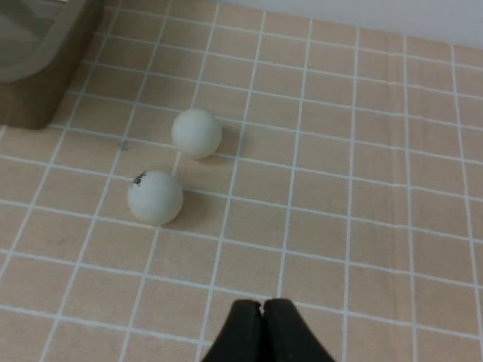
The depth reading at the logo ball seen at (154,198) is 36 cm.
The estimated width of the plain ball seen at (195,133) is 4 cm.
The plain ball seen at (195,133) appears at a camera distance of 40 cm.
